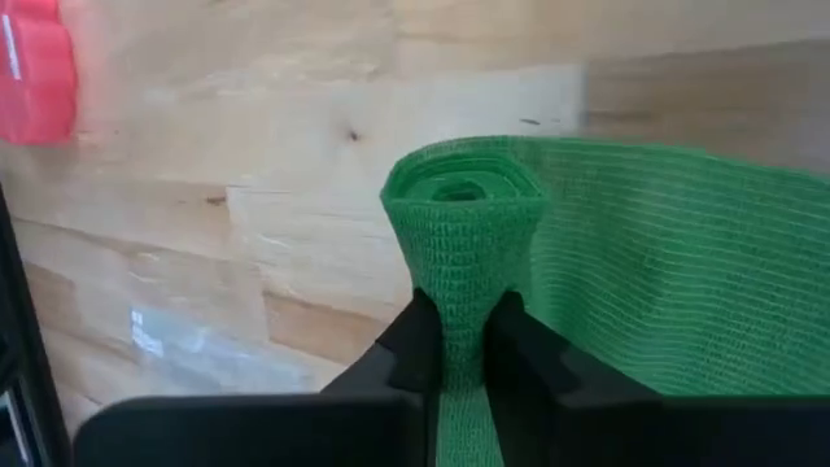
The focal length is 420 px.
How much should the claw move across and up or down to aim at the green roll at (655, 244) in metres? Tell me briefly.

Correction is 0.056 m right and 0.011 m up.

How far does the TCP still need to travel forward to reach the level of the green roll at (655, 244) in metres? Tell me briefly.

0.015 m along the approach axis.

